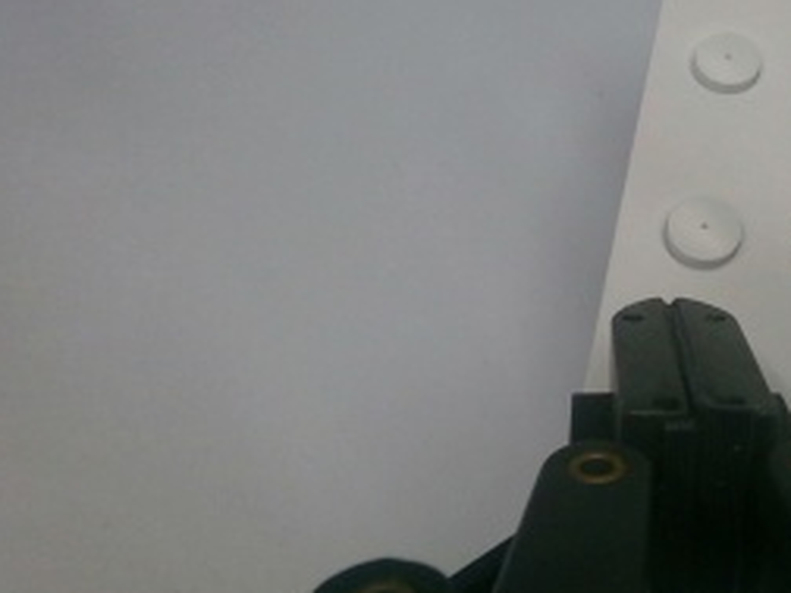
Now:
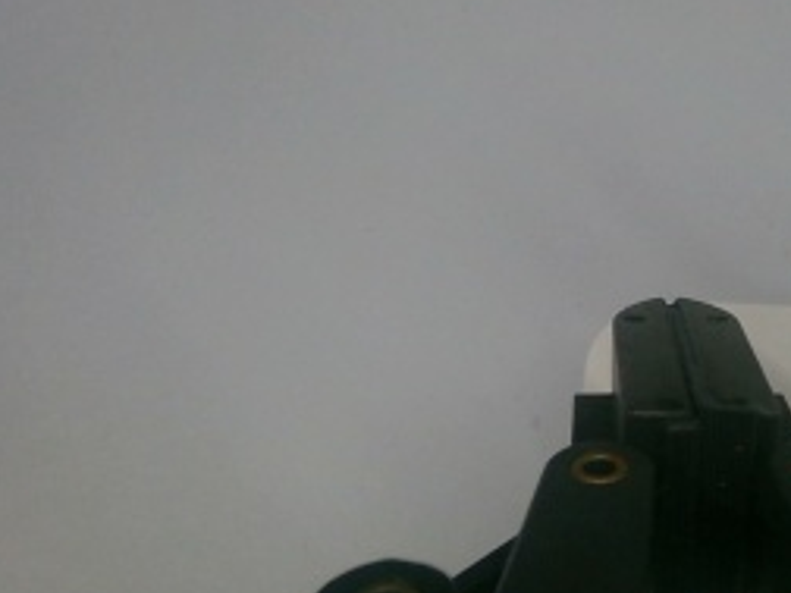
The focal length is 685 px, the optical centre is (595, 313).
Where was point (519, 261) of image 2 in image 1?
out of view
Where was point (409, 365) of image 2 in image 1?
[488, 43]
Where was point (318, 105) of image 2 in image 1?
out of view
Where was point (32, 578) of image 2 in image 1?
[154, 167]
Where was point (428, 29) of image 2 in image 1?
out of view
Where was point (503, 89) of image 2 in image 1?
out of view
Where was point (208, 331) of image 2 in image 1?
[307, 0]
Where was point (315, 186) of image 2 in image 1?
out of view
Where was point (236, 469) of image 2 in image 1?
[332, 105]
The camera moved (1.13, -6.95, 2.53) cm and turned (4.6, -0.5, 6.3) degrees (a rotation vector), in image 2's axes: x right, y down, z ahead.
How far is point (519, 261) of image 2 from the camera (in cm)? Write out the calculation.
Match in image 1: out of view, so can't triangulate
Depth ≈ 18.4 cm
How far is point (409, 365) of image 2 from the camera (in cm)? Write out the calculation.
Match in image 1: (488, 43)
Lens distortion: small
Corrected for the turn = (488, 43) rotated by (-4.6, 0.5, -6.3) degrees = (472, 117)
Disparity in y = 117 - 365 = -248 px
Pixels from centre = 117 - 313 = -196 px
Depth = (focal length × move down - pixels from centre × move ahead) / disparity = (685 × (-6.95) - (-196) × 2.53) / (-248) = (-4760.75 - (-495.88)) / (-248) = -4264.87 / (-248) = 17.2 cm
